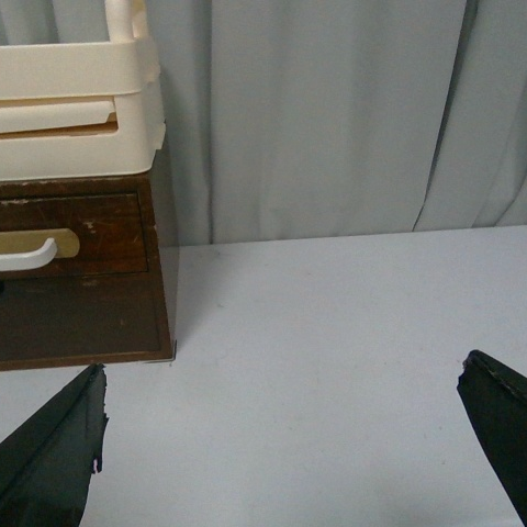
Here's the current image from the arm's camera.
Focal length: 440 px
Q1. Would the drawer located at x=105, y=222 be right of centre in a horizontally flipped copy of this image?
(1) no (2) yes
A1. 2

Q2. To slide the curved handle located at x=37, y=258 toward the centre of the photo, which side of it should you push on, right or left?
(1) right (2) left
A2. 2

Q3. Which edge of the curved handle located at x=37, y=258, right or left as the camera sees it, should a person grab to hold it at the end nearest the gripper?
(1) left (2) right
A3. 2

